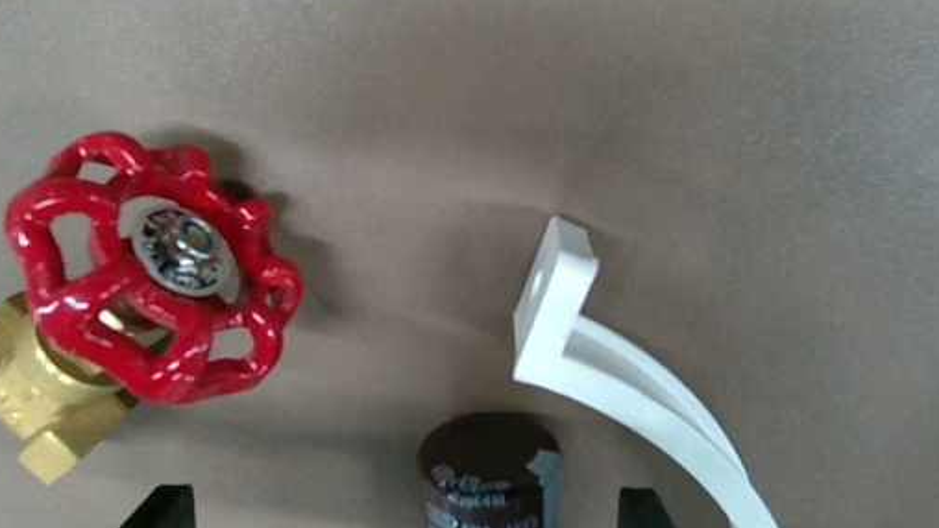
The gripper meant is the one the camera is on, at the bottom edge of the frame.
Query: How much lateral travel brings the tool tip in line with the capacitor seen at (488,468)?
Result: right by 1.8 cm
